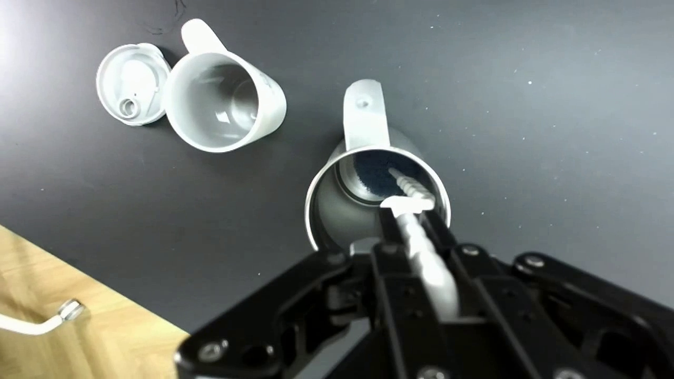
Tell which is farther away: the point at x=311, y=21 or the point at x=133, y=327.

the point at x=133, y=327

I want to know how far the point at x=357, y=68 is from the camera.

0.430 metres

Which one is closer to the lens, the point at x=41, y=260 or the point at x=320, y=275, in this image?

the point at x=320, y=275

